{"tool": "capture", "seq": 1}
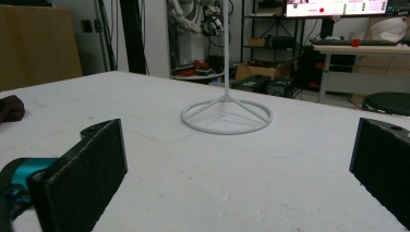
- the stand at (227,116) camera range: 35.7 centimeters
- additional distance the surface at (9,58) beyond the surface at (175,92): 118.7 centimeters
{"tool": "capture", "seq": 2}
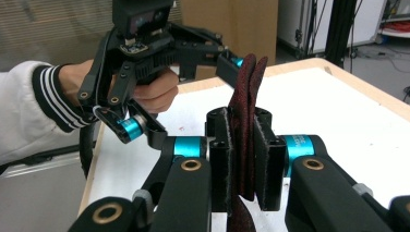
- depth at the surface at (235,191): 9.6 centimeters
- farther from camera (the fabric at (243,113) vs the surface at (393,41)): The surface at (393,41)
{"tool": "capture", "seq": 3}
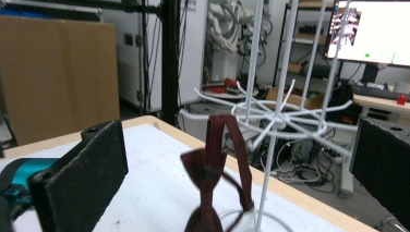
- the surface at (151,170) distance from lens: 49.7 centimeters
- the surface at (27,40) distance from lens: 164.2 centimeters
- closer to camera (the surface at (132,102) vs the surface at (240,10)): The surface at (132,102)
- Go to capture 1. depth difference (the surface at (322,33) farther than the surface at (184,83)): 108.2 centimeters
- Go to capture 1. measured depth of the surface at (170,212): 17.8 centimeters
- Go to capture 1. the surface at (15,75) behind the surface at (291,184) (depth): 150.7 centimeters
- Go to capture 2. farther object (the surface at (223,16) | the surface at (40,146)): The surface at (223,16)
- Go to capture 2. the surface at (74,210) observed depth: 121.1 centimeters
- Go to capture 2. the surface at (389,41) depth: 251.4 centimeters
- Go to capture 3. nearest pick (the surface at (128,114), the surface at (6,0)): The surface at (6,0)
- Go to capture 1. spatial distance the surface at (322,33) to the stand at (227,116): 161.6 centimeters
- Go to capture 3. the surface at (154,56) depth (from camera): 200.1 centimeters
